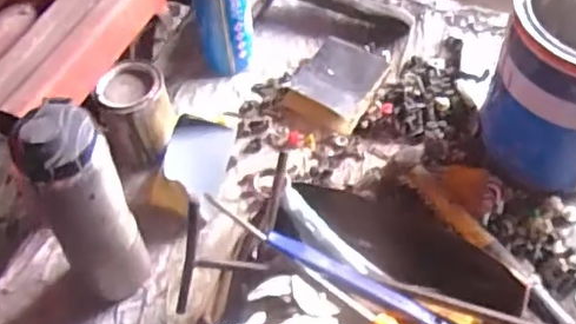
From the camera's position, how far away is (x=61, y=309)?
27.03 inches

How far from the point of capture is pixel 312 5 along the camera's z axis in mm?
886

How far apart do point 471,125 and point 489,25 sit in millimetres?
171

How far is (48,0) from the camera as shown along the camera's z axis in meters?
0.69

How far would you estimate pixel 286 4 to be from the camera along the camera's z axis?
894mm

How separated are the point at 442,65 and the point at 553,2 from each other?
0.555ft

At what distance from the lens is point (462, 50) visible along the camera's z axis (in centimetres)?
86.9

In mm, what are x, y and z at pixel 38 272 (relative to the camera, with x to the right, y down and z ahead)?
(-255, 111, 719)

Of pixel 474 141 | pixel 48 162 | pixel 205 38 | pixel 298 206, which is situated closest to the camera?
pixel 48 162

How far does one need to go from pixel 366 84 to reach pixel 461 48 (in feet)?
0.46

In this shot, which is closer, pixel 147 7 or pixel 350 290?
pixel 350 290

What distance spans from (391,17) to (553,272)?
389 mm

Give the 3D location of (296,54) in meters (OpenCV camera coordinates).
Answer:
(0.012, -0.144, 0.873)

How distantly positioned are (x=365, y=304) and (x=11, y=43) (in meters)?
0.42

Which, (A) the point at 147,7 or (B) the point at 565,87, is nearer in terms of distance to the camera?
(B) the point at 565,87

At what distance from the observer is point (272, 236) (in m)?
0.60

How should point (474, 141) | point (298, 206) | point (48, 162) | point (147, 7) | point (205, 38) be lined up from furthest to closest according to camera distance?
point (205, 38) > point (474, 141) > point (147, 7) > point (298, 206) > point (48, 162)

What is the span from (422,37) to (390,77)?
97 mm

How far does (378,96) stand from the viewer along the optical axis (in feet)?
2.66

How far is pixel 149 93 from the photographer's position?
27.67 inches

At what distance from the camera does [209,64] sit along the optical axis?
2.956 ft

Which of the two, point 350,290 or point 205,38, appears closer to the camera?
point 350,290

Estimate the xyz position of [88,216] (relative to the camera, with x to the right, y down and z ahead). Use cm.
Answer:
(-16.5, 4.3, 57.6)
